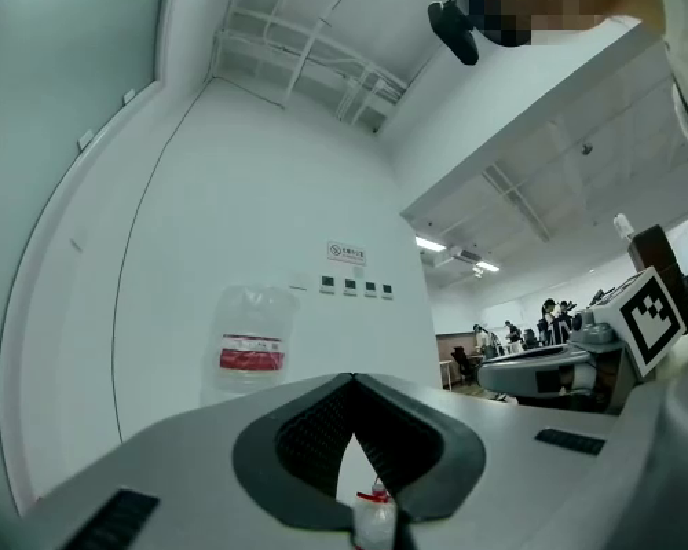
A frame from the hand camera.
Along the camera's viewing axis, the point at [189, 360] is 68 centimetres out.
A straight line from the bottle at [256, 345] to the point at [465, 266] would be 554 centimetres long.
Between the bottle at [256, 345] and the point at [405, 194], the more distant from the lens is the point at [405, 194].
